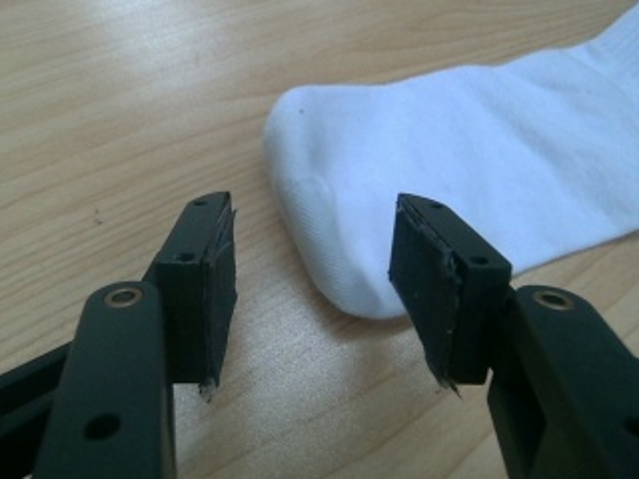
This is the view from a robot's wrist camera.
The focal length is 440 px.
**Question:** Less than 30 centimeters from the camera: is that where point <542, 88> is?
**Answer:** Yes.

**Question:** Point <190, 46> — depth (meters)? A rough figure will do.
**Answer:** 0.17 meters.

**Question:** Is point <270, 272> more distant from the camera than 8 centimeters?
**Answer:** Yes.

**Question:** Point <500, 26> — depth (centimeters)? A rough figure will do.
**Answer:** 20 centimeters.

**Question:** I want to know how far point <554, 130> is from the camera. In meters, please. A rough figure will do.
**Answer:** 0.16 meters.

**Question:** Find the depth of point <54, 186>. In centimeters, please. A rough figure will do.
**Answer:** 13 centimeters.

